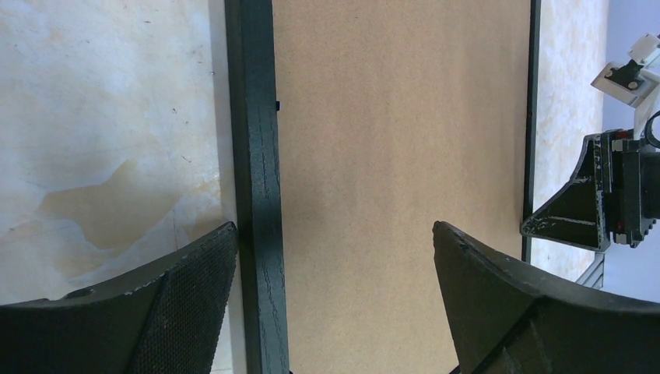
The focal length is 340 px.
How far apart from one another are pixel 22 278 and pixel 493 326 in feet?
0.474

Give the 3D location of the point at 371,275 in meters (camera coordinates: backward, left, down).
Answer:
(-0.214, -0.023, 0.056)

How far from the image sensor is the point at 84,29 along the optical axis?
0.113m

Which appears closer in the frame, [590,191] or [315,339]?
[315,339]

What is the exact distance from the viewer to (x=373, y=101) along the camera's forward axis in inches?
8.05

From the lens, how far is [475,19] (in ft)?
0.912

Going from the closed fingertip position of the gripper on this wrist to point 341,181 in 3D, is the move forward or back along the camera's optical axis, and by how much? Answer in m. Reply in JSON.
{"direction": "forward", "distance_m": 0.042}

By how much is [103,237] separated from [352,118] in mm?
133

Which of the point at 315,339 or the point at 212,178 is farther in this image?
the point at 315,339

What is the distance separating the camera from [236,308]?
155 millimetres

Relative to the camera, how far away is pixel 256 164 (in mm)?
149

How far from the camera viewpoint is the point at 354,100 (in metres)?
0.194

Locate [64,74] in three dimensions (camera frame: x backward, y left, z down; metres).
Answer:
(-0.110, 0.090, -0.037)

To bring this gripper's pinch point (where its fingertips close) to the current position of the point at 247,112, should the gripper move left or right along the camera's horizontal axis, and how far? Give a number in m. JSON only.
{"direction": "left", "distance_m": 0.038}

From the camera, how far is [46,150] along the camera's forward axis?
108 millimetres

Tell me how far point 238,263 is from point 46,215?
73mm

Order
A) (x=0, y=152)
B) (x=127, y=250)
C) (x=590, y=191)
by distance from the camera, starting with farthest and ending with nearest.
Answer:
1. (x=590, y=191)
2. (x=127, y=250)
3. (x=0, y=152)

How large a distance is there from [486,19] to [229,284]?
301 mm

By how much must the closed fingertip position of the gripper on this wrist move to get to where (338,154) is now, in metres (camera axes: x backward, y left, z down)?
(-0.039, -0.002, -0.037)

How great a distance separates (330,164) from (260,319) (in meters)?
0.085

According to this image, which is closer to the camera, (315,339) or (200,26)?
(200,26)

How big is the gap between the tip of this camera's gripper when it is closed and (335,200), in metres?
0.042

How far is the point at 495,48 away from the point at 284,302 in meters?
0.288

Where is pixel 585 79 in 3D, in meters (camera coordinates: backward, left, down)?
(-0.528, -0.397, -0.171)

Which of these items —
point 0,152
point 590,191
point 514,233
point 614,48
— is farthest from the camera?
point 614,48

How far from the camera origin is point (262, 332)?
157 millimetres

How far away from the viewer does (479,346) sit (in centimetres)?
10.0
